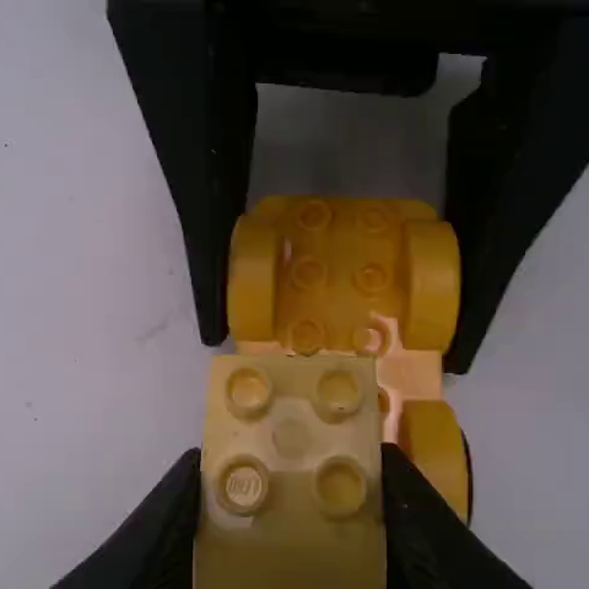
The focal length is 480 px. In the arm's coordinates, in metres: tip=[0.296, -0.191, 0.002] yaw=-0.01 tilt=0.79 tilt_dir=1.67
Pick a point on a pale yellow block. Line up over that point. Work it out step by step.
Pale yellow block: at (290, 436)
Spot straight below the gripper: (292, 473)
Gap right in the image ≈ 0.001 m
Gap up in the image ≈ 0.006 m
Image right, in the arm's axes = (cos(yaw), sin(yaw)) = (cos(-0.01), sin(-0.01)) = (1.000, -0.010)
Image up, in the arm's axes = (-sin(yaw), cos(yaw)) = (0.010, 1.000)
Move = gap right × image right + gap up × image up = 0.001 × (1.000, -0.010) + 0.006 × (0.010, 1.000) = (0.001, 0.006) m
Target = tip + move = (0.296, -0.191) + (0.001, 0.006) = (0.297, -0.185) m
Distance to move = √(0.001² + 0.006²) = 0.006 m
Already lined up (within 0.02 m)? 0.006 < 0.02, so yes
